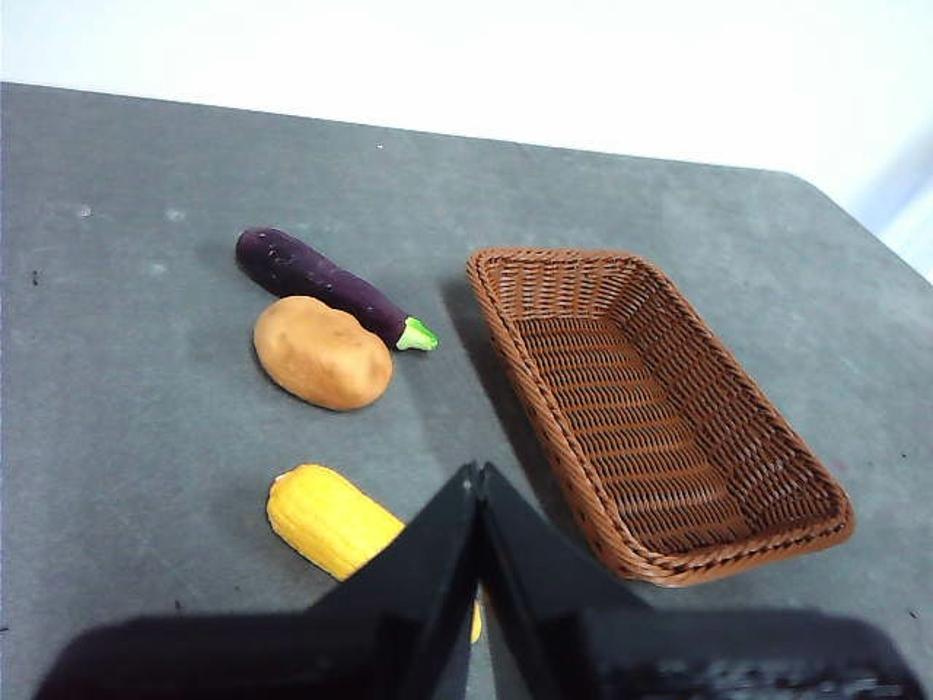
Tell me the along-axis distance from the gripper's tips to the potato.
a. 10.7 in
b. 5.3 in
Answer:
a
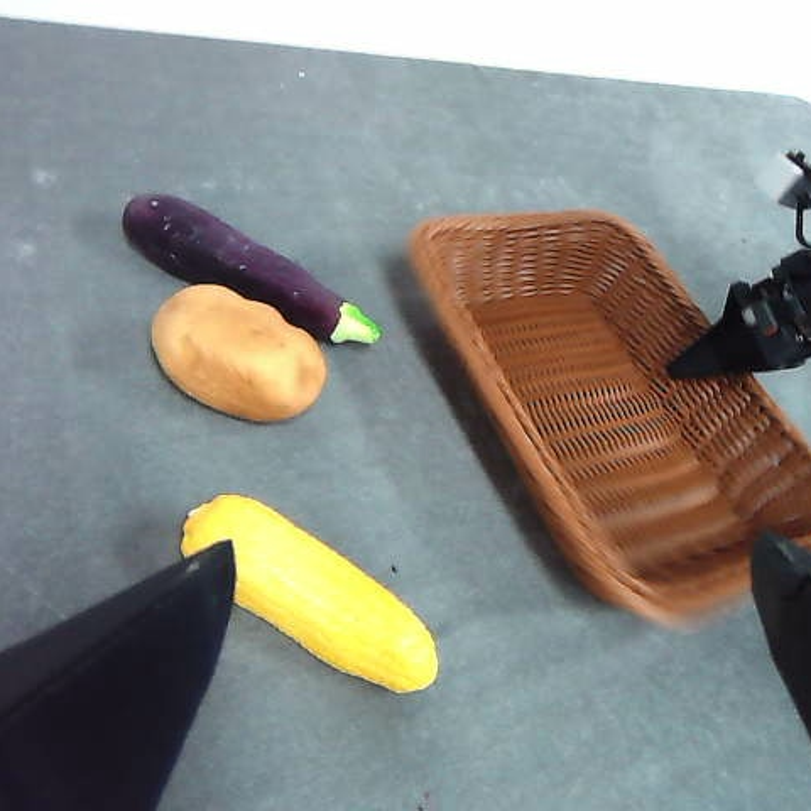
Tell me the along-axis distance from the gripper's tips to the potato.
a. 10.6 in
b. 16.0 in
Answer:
a
